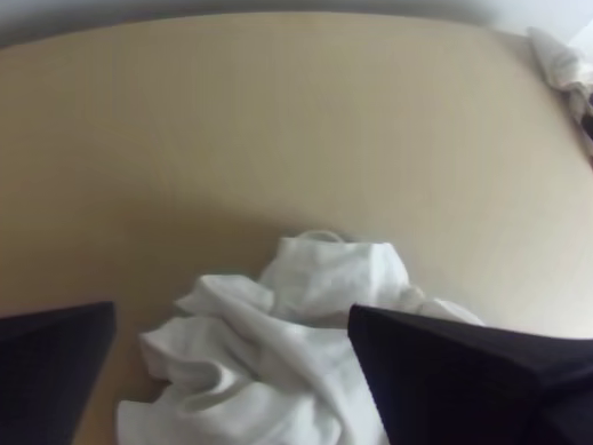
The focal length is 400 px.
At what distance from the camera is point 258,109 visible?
1.213ft

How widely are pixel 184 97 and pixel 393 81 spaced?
239mm

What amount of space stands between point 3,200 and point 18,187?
1.9 cm

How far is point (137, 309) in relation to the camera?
11.31 inches

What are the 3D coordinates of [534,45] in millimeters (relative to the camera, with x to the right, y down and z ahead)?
(442, -306, 563)

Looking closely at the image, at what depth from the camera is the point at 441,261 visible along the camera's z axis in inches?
14.89

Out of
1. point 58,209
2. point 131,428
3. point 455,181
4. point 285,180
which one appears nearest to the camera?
point 131,428

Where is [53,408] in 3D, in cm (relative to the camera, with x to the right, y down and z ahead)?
(-4.9, 4.0, 6.4)

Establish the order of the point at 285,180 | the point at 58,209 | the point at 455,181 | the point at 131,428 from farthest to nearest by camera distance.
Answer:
the point at 455,181
the point at 285,180
the point at 58,209
the point at 131,428

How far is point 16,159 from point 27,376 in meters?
0.32

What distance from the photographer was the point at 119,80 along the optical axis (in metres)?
0.34

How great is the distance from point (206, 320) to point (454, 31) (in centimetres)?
52.1

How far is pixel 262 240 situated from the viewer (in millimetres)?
333

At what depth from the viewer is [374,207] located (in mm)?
373

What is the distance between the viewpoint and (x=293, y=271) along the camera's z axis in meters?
0.28

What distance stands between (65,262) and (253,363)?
0.560 feet

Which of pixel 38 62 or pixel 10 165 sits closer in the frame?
pixel 10 165

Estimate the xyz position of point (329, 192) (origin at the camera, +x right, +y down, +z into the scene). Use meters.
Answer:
(0.031, -0.027, 0.364)

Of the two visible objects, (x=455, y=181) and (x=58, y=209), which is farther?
(x=455, y=181)

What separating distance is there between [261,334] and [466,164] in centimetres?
31.4

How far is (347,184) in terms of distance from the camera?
1.221 feet

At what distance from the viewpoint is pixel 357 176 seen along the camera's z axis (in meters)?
0.38

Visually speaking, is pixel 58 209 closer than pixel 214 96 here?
Yes
